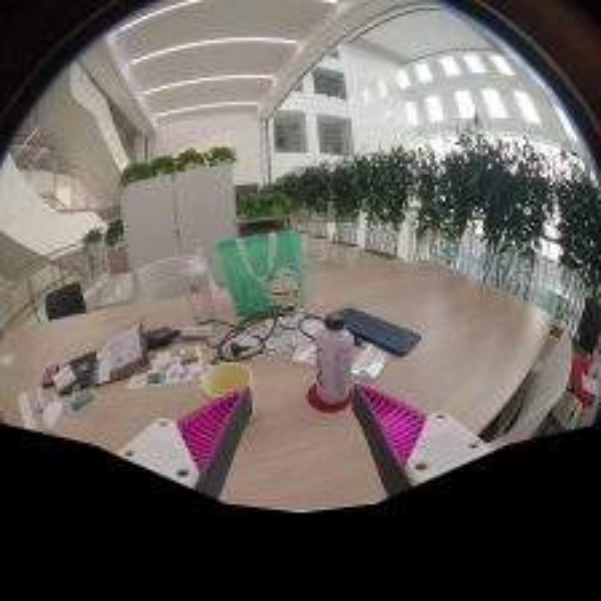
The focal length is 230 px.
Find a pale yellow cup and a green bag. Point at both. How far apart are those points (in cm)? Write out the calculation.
Pale yellow cup: pixel (218, 379), depth ≈ 39.6 cm
Green bag: pixel (264, 275), depth ≈ 73.2 cm
Difference across the image ≈ 22.8 cm
Depth difference = 73.2 - 39.6 = 33.6 cm
Distance = sqrt(difference across the image^2 + depth difference^2) = sqrt(22.8^2 + 33.6^2) = 40.6 cm
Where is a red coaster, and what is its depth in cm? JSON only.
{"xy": [312, 395], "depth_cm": 43.3}
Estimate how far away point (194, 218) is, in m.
2.62
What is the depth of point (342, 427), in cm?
35.3
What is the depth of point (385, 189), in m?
2.67
